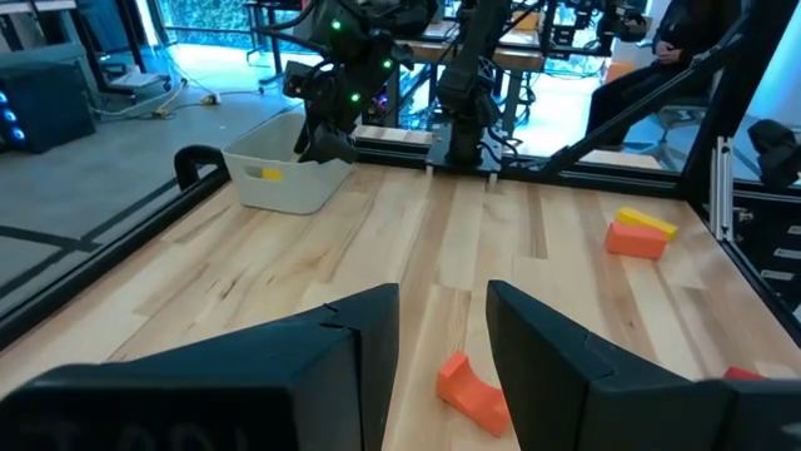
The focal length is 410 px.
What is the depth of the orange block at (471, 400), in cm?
32.4
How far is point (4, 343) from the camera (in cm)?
36.2
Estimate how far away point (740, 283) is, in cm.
47.8
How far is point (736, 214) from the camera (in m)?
0.638
